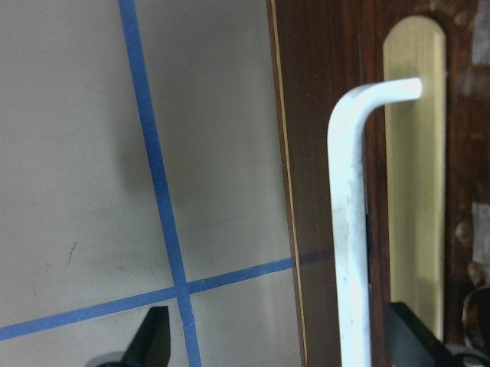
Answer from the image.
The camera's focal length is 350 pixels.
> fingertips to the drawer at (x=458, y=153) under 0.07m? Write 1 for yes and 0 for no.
0
